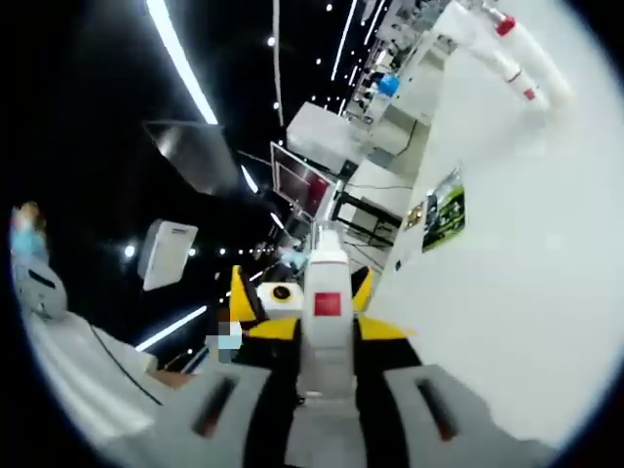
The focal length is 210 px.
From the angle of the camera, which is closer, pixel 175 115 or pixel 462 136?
pixel 462 136

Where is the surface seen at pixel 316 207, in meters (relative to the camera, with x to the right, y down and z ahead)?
(-0.035, -0.082, 0.780)

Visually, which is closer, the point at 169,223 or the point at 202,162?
the point at 202,162

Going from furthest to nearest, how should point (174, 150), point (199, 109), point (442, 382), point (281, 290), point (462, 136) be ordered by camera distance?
point (199, 109), point (174, 150), point (462, 136), point (281, 290), point (442, 382)

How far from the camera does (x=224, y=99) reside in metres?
2.332

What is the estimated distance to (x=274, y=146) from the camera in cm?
58.6

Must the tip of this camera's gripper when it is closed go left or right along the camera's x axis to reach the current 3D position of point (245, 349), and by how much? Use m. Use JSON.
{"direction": "left", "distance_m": 0.045}

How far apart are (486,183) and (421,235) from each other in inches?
6.79

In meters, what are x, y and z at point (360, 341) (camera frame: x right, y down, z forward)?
(0.017, 0.054, 0.086)

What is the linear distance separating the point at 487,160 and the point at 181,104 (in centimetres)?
270.9

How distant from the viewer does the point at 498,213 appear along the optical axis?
0.190 m

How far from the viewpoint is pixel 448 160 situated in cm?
37.5

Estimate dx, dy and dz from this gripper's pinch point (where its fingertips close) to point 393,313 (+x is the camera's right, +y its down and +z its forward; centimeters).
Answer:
(11.4, 10.2, 21.3)

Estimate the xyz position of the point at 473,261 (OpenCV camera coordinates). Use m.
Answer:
(0.189, 0.043, 0.209)

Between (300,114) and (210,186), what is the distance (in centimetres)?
446.4

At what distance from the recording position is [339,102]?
5.147 metres

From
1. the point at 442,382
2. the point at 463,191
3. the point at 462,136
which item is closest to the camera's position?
the point at 442,382

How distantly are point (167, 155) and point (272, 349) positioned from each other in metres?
0.857

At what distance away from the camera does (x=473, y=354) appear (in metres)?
0.138

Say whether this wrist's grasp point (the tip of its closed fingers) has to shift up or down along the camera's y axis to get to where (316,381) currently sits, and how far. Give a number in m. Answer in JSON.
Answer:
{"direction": "down", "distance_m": 0.020}

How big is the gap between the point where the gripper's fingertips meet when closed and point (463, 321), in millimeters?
165

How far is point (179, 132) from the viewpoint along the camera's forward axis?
442mm

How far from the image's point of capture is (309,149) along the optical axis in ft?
15.992

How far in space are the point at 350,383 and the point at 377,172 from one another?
6.912 feet

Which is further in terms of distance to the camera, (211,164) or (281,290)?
(211,164)

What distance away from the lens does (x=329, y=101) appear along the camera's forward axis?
5.165 meters

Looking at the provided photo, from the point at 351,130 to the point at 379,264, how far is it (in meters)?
3.153
